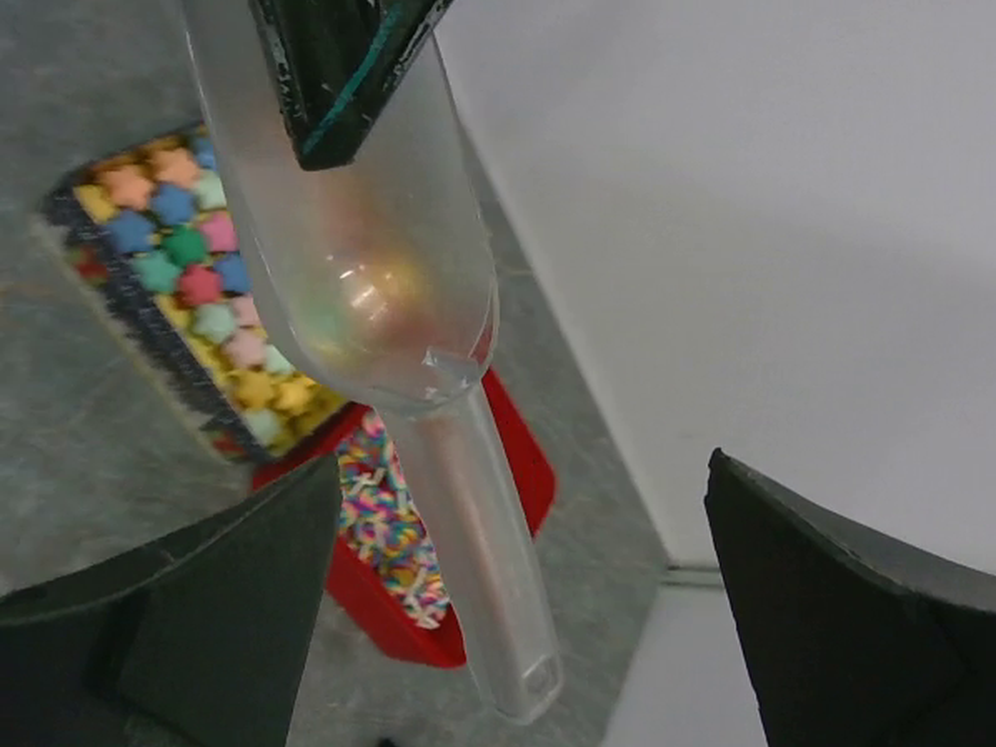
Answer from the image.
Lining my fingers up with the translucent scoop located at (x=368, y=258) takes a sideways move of 4.0 cm to the left.
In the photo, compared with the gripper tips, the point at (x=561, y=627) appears lower.
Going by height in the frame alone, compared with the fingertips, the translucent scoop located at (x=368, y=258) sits higher.
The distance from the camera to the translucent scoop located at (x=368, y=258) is 16.9 cm.
